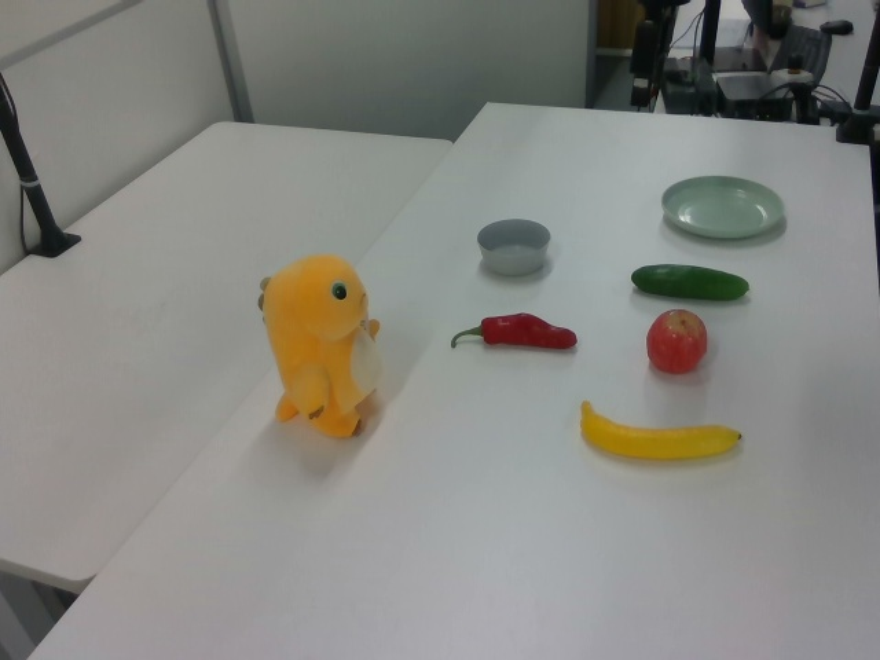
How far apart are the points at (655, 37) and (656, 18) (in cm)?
3.5
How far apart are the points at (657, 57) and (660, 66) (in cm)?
9.5
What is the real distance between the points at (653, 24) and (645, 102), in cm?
9.8
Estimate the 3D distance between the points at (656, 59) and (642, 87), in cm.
3.5
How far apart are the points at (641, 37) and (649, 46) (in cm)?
1.3
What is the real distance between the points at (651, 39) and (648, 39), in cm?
0.3
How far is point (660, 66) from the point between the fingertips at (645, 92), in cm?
4.9
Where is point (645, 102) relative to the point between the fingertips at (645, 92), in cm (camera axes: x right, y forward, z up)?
-1.1, -4.3, -2.4
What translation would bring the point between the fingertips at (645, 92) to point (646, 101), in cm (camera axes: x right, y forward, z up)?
-0.9, -4.5, -2.3
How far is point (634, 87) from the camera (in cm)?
102.2
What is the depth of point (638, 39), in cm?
97.0
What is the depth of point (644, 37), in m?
0.967
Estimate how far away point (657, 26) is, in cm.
96.0
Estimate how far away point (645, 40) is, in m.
0.969
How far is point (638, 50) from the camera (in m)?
0.975
